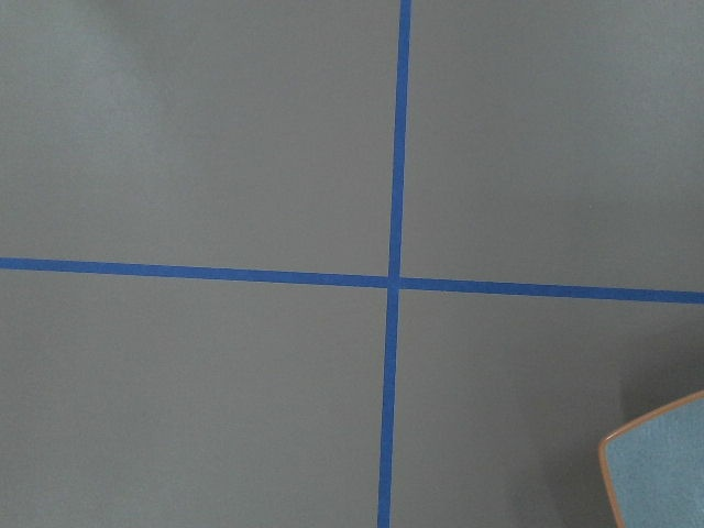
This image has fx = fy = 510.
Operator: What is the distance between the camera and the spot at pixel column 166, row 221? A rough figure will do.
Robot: About 46 centimeters
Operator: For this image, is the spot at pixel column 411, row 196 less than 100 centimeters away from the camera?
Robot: Yes
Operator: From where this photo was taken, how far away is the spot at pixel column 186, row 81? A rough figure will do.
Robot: About 47 centimeters
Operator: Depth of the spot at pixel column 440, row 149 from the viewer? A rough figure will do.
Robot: About 46 centimeters
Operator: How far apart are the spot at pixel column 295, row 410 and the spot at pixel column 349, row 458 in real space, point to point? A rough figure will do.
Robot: About 6 centimeters
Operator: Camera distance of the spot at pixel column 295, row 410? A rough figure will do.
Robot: About 43 centimeters
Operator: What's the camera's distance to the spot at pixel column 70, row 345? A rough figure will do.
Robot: About 45 centimeters
